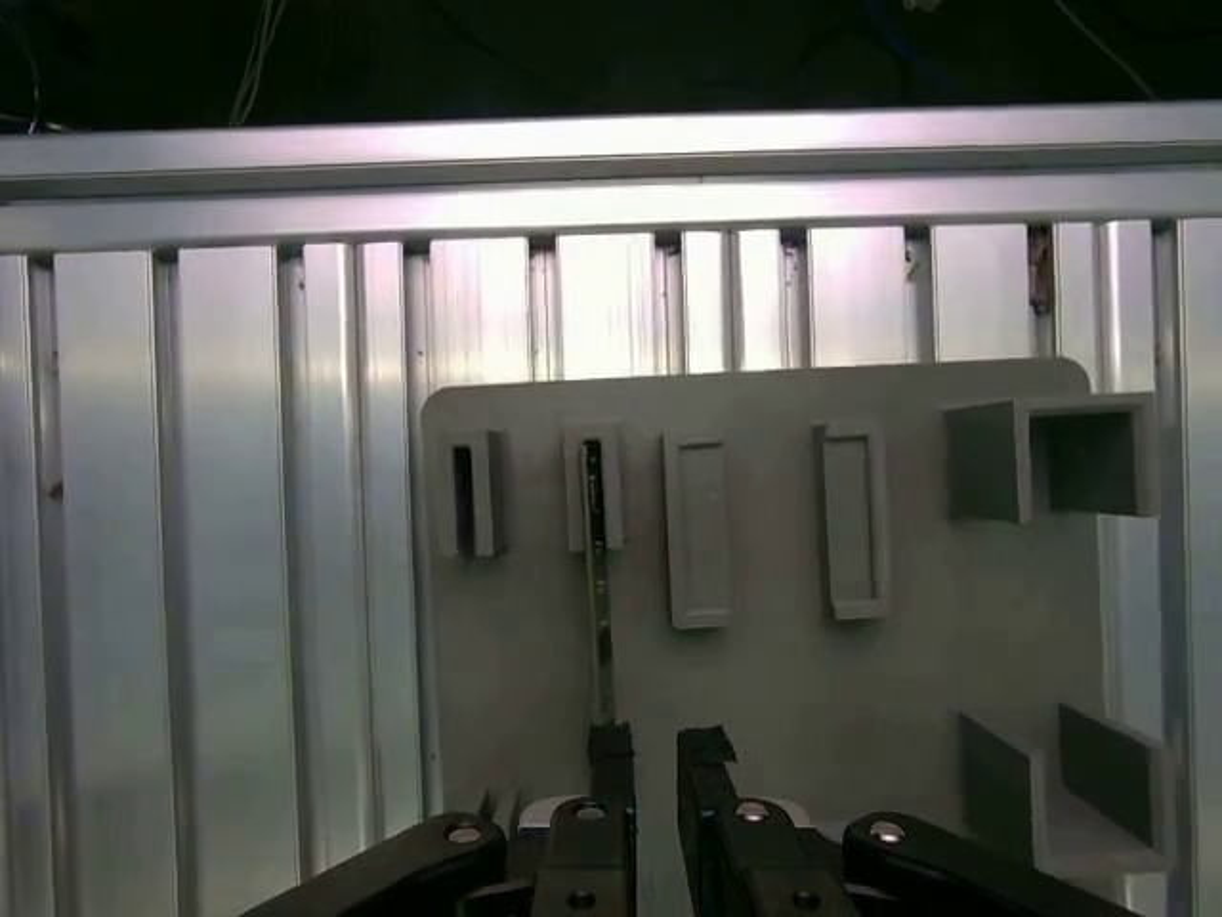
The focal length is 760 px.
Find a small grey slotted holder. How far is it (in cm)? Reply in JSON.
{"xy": [825, 593], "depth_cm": 22.9}
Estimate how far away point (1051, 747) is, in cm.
23.1
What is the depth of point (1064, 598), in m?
0.233
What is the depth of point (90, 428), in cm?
23.8
